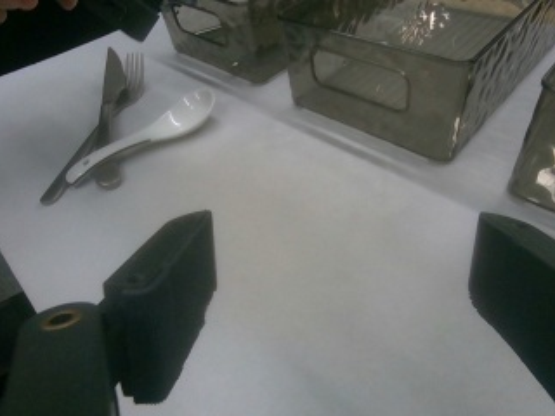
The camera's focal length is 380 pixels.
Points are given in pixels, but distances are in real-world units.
distance from the point at <321, 23> to the point at <240, 52> is roughly 0.082 metres
The camera sees the point at <352, 281> at a depth of 0.208 metres.
The straight-line distance between the point at <389, 238> and the point at <207, 49> is 0.283 metres.
Compared with the point at <510, 366>, the point at <188, 61> is farther from the lens by 0.263 metres.
Measured from the camera, the point at <321, 23> is 0.317 metres away.
As the crow flies, the point at <352, 281> to the point at <188, 61> is 0.331 metres.
The estimated depth of the point at <207, 49> from the camera is 0.391 metres.
